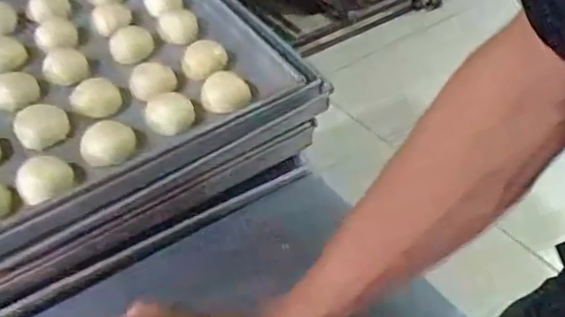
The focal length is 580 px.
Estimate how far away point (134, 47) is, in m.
0.671
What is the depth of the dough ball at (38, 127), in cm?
58.4
